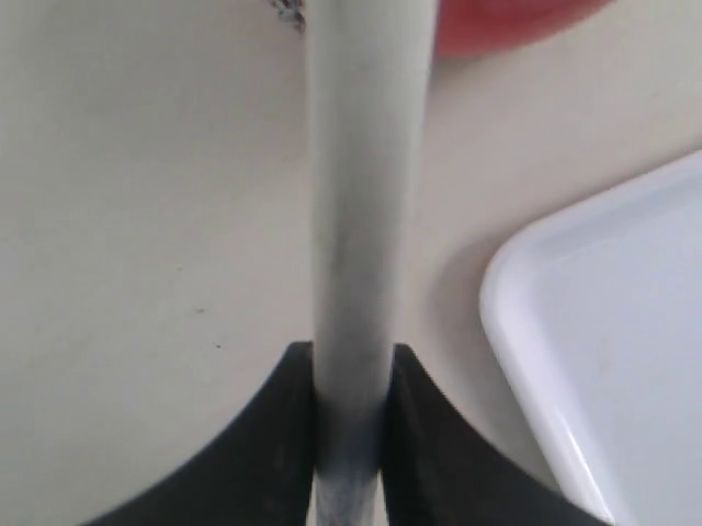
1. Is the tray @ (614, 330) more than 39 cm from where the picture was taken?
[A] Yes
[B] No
B
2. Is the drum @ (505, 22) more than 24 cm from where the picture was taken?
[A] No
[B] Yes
A
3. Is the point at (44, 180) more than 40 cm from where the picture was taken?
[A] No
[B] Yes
A
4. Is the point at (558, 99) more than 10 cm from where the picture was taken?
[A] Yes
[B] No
A
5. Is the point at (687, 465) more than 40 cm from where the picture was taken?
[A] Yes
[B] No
B
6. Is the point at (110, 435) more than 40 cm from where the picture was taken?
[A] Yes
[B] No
B
